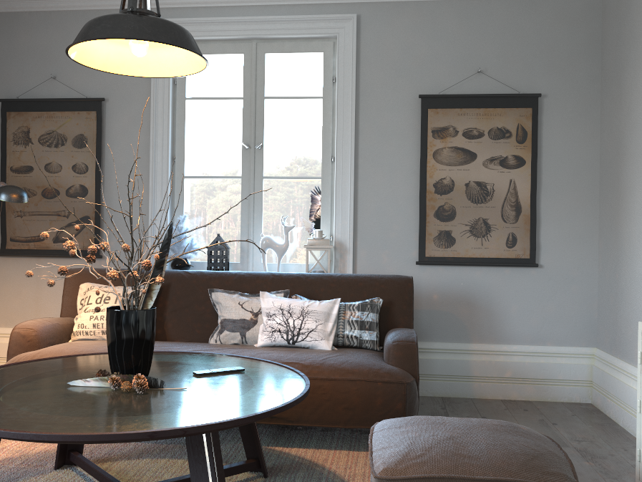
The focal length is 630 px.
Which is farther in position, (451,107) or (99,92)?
(99,92)

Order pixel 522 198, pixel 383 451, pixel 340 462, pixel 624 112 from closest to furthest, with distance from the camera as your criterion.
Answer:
1. pixel 383 451
2. pixel 340 462
3. pixel 624 112
4. pixel 522 198

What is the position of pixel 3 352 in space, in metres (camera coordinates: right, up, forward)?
(-2.28, -0.80, 4.53)

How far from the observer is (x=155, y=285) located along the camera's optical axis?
2.29 m

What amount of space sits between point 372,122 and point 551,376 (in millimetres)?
2049

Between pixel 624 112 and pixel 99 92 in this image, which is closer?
pixel 624 112

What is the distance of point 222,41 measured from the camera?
4489mm

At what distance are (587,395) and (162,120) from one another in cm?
340

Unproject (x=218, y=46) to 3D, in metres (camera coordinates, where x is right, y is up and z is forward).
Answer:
(-0.72, 1.37, 4.47)

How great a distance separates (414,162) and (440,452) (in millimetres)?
2781

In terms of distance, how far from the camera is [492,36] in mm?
4245

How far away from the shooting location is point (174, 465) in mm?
2795

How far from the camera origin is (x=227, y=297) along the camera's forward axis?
3573 millimetres

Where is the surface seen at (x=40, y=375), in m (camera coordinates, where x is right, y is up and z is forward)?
(-1.06, -0.51, 2.39)

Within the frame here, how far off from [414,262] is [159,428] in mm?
2786

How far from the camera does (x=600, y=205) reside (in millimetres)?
4151

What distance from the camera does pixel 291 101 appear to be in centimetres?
442

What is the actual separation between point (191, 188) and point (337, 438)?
83.5 inches

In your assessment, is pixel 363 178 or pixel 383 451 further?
pixel 363 178

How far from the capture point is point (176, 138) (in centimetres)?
450

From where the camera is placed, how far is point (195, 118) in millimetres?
4491

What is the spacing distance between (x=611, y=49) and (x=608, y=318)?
1673mm

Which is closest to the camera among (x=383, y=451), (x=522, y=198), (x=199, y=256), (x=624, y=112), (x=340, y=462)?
(x=383, y=451)
